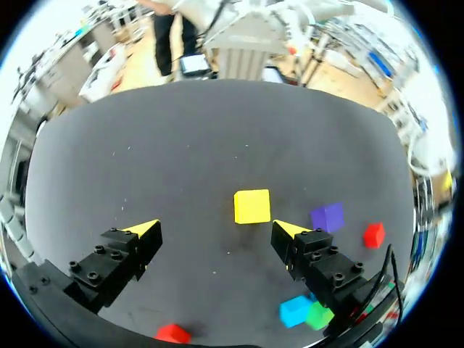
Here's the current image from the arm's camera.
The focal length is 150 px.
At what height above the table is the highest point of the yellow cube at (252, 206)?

Measured up from the table, the highest point of the yellow cube at (252, 206) is at 3.0 cm.

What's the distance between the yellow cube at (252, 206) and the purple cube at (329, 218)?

In the real scene, the yellow cube at (252, 206) and the purple cube at (329, 218) are separated by 9.4 cm, point to point.

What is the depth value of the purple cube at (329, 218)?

The photo places the purple cube at (329, 218) at a depth of 13.3 cm.

